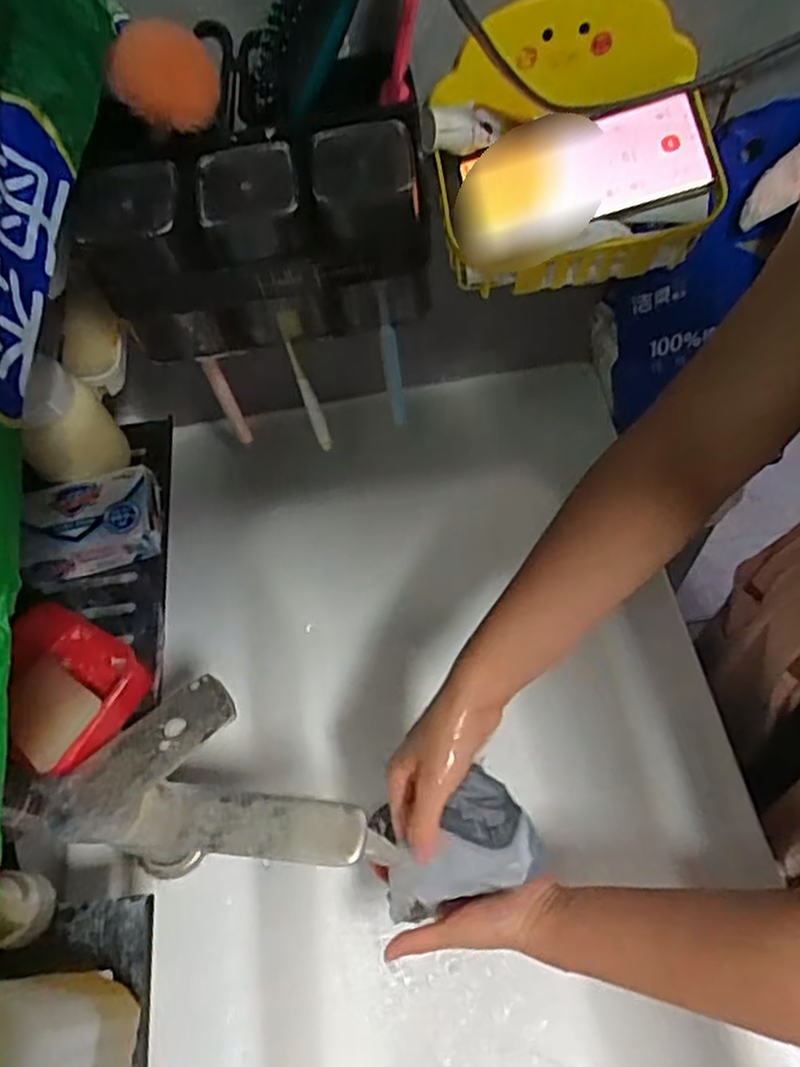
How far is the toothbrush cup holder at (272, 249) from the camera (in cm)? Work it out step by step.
Edges: (73, 242), (427, 202)
Physical span ≈ 23.5 cm
Span in pixels = sqrt((427 - 73)^2 + (242 - 202)^2) = 356 px
Focal length ≈ 710 px
Distance = focal length * physical span / span in pixels = 710 * 23.5 / 356 = 46.9 cm
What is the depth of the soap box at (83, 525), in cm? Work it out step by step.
Edges: (21, 545), (161, 509)
Physical span ≈ 10.1 cm
Span in pixels = sqrt((161 - 21)^2 + (545 - 509)^2) = 145 px
Distance = focal length * physical span / span in pixels = 710 * 10.1 / 145 = 49.5 cm
